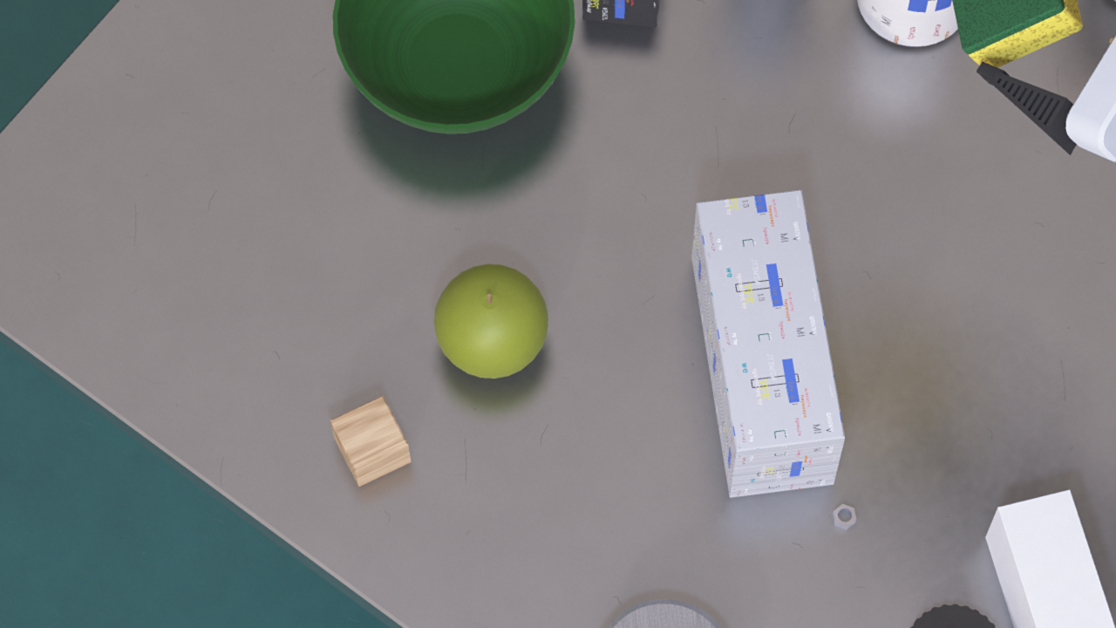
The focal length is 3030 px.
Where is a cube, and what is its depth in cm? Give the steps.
Position in the image: (370, 440)
Edges: (355, 408), (387, 473)
Size in pixels = √((387 − 355)² + (473 − 408)²) = 72 px
True size ≈ 4.5 cm
Depth = focal length × true size / size in pixels = 3030 × 4.5 / 72 = 189.4 cm
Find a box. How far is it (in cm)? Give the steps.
Position in the image: (766, 344)
Edges: (744, 197), (790, 489)
Size in pixels = √((790 − 744)² + (489 − 197)²) = 296 px
True size ≈ 18.0 cm
Depth = focal length × true size / size in pixels = 3030 × 18.0 / 296 = 184.3 cm
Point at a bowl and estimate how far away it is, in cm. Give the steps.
Position in the image: (453, 57)
Edges: (343, 67), (561, 67)
Size in pixels = 561 − 343 = 218 px
True size ≈ 13.8 cm
Depth = focal length × true size / size in pixels = 3030 × 13.8 / 218 = 191.8 cm
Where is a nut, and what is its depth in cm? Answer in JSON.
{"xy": [844, 523], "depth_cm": 185.0}
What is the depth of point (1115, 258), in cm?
192.0
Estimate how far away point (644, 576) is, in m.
1.846
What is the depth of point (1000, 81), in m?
1.600
